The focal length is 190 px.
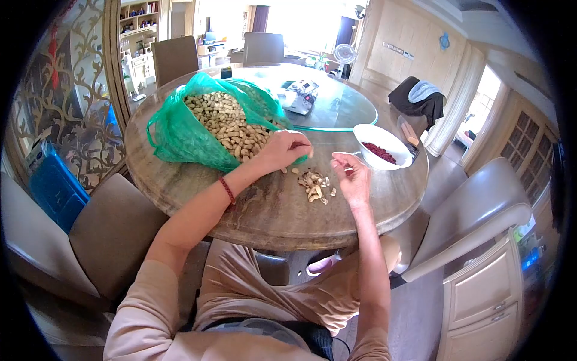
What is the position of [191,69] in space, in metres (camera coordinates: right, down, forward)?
(-1.270, -1.598, 1.961)

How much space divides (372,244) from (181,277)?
57.6 centimetres

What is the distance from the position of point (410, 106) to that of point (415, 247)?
980mm

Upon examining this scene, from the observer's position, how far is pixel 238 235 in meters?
0.34

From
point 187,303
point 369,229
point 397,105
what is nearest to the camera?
point 369,229

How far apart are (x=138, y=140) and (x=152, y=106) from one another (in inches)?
10.98

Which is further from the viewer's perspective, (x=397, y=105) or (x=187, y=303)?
(x=397, y=105)

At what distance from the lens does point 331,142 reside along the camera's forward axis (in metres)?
0.55

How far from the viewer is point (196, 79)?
0.43 metres

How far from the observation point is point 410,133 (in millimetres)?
658

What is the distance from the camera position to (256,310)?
355 millimetres

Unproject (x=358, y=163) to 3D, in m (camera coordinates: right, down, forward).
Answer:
(0.145, -0.041, 0.331)

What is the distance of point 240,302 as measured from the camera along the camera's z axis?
38.7 cm

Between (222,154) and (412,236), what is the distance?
0.86m

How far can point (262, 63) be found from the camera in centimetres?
150.8

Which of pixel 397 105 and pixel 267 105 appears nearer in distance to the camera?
pixel 267 105

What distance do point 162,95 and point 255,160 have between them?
0.77m

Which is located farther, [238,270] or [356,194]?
[238,270]

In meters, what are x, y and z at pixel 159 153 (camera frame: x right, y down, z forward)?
(-0.285, -0.075, 0.355)

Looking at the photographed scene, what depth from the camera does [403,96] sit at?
1082 mm

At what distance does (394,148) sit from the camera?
0.53 metres

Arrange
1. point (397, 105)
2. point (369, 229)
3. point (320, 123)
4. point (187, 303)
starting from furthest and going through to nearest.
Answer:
point (397, 105)
point (320, 123)
point (187, 303)
point (369, 229)

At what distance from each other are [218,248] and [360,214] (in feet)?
1.45
